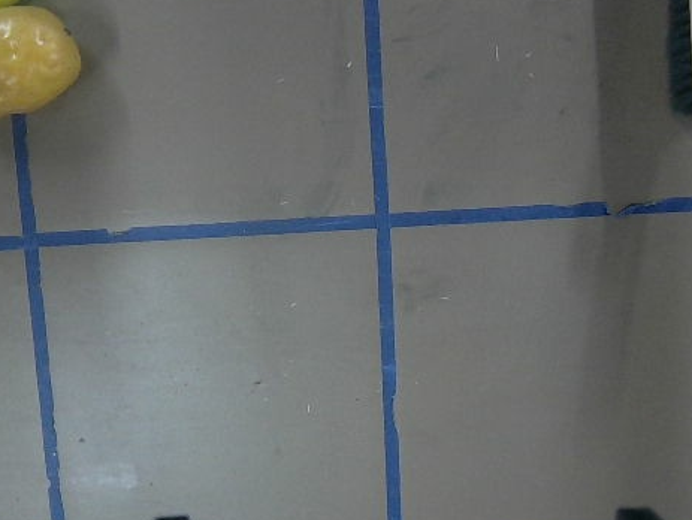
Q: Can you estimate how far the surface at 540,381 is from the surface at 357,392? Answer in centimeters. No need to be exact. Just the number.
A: 13
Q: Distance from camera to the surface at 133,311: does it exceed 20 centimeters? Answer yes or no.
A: Yes
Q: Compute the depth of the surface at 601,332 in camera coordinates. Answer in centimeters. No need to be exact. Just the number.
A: 48
